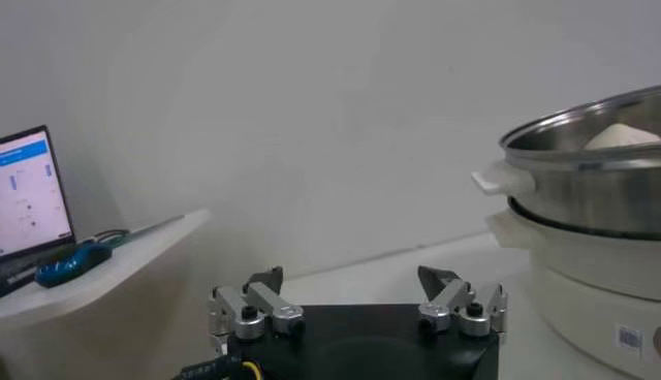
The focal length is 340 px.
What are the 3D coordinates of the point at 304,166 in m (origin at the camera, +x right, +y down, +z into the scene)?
(-0.060, -0.053, 0.685)

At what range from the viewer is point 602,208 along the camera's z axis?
264 millimetres

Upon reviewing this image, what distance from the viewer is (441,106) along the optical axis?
2.083ft

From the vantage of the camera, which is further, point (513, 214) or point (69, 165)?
point (69, 165)

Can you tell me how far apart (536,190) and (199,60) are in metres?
0.620

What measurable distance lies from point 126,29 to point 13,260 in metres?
0.494

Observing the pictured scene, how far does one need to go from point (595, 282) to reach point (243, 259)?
2.059ft

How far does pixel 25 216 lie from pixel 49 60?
12.52 inches

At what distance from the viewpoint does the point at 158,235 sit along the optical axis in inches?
20.32

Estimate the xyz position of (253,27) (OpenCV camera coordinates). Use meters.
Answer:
(-0.151, -0.311, 0.635)

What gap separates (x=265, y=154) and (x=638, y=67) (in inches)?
27.01

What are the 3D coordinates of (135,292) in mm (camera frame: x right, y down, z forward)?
(-467, 234, 793)

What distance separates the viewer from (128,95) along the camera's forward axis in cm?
68.5

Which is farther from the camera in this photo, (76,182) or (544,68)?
(76,182)

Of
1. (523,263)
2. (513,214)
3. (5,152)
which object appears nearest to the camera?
(513,214)

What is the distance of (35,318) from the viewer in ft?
1.089

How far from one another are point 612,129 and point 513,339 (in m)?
0.265

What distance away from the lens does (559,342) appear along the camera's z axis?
36.7 cm

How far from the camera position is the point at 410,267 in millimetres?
631

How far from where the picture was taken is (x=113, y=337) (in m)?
0.834

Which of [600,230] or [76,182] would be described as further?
[76,182]

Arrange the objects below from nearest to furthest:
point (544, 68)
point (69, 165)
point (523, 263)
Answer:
point (523, 263)
point (544, 68)
point (69, 165)

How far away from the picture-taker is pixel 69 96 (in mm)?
697
